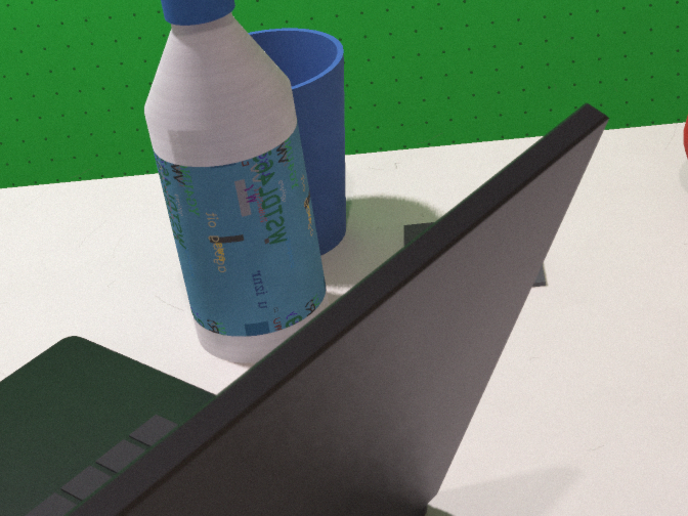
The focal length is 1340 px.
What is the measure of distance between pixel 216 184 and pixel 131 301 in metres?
0.132

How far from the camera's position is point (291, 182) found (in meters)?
0.581

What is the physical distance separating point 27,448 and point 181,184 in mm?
129

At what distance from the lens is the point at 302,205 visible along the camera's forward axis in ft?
1.942

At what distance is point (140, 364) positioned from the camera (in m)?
0.603

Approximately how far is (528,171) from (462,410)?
128 millimetres

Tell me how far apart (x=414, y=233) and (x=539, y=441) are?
17.5 centimetres

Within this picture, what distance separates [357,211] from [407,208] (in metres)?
0.027

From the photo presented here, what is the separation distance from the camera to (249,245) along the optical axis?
1.905 feet

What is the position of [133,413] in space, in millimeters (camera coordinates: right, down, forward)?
(-90, 67, 573)

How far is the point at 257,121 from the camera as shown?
1.823ft

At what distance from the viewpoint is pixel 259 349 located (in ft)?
1.998

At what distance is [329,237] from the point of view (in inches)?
26.90

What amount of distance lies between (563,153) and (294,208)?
0.796 ft

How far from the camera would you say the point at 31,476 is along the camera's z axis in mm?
546

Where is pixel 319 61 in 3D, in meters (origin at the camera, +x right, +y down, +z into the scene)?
(-0.012, -0.100, 0.682)

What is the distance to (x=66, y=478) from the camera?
541 mm

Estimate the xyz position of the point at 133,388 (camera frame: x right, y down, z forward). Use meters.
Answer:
(-0.093, 0.058, 0.588)
